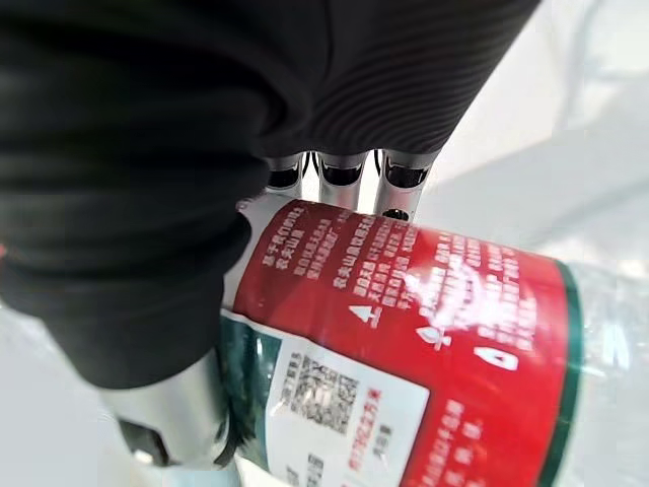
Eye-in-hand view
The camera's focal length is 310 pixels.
Query: Which of the surface at <57, 92> and the surface at <329, 332> is the camera farther from? Reply in plain English.
Result: The more distant is the surface at <329, 332>.
Query: Is it more than 4 inches from the camera to the label at <406, 335>? (yes/no)
Result: no
Query: Estimate how far from the lens the surface at <386, 119> is. (in inches) Reply in plain English.
Result: I'd estimate 2.8 inches.
Query: So how far is the surface at <422, 287> from the label at <406, 335>, in inches? Reply in plain English.
Result: Roughly 0.5 inches.
Query: how far away is the surface at <422, 287> from the camera in this shot
(in inches) Reply in plain English.
Result: I'd estimate 3.1 inches.
Query: Let me know the depth of the surface at <221, 329>. (in inches) Reply in plain English.
Result: The surface at <221, 329> sits about 3.1 inches away.
Query: How far back from the lens is the surface at <279, 331>, in inches? Reply in plain English.
Result: The camera is 3.0 inches from the surface at <279, 331>.
Query: Quick one: depth of the surface at <241, 320>, in inches? Reply in plain English.
Result: That's 3.1 inches.
